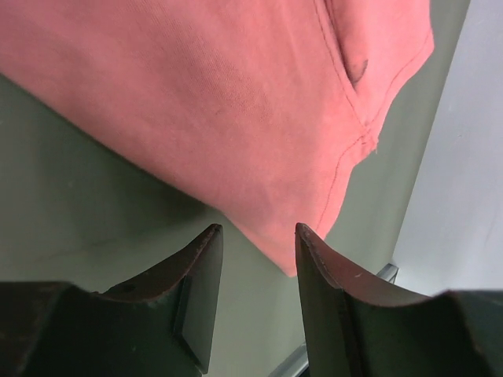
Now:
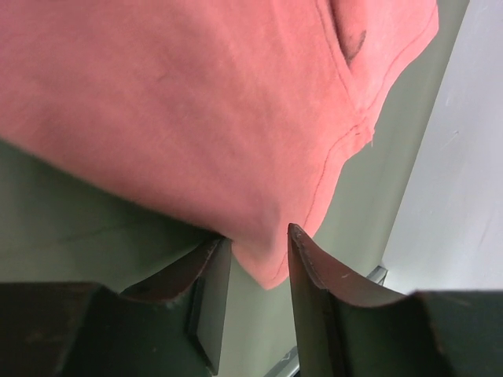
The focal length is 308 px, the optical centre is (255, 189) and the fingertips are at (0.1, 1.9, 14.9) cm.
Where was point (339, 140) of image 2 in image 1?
[347, 149]
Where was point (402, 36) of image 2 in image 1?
[400, 57]
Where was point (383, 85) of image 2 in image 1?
[385, 99]
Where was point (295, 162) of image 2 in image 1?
[311, 169]
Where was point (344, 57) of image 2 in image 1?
[350, 82]
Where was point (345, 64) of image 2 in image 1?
[351, 87]
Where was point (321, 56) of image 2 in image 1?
[331, 83]
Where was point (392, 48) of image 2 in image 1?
[392, 68]
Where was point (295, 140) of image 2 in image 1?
[310, 151]
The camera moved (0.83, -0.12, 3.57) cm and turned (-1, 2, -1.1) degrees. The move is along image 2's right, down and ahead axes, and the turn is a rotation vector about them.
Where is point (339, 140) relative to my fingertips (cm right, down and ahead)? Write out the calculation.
Same point in image 1: (347, 149)
Lens distortion: small
Corrected for the turn = (347, 149) rotated by (1, -2, 1.1) degrees = (336, 146)
Disparity in y = 146 - 140 = 6 px, too small to triangulate
Depth by eye ≈ 19.8 cm
Right of the camera = (x - centre x) × depth / focal length = (339 - 255) × 19.8 / 308 = 5.4 cm
Down from the camera = (y - centre y) × depth / focal length = (140 - 189) × 19.8 / 308 = -3.2 cm
From the fingertips = (right, down, depth) - fingertips = (5.4, -3.2, 19.8) - (0.1, 1.9, 14.9) = (5.3, -5.1, 4.9) cm
Would closing now pinch that exact spot? no
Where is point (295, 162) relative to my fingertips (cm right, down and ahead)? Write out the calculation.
Same point in image 1: (311, 169)
Lens distortion: small
Corrected for the turn = (311, 169) rotated by (1, -2, 1.1) degrees = (300, 165)
Disparity in x = 300 - 295 = 5 px, too small to triangulate
Depth by eye ≈ 16.8 cm
Right of the camera = (x - centre x) × depth / focal length = (295 - 255) × 16.8 / 308 = 2.2 cm
Down from the camera = (y - centre y) × depth / focal length = (162 - 189) × 16.8 / 308 = -1.5 cm
From the fingertips = (right, down, depth) - fingertips = (2.2, -1.5, 16.8) - (0.1, 1.9, 14.9) = (2.1, -3.4, 1.9) cm
Would closing now pinch that exact spot? no
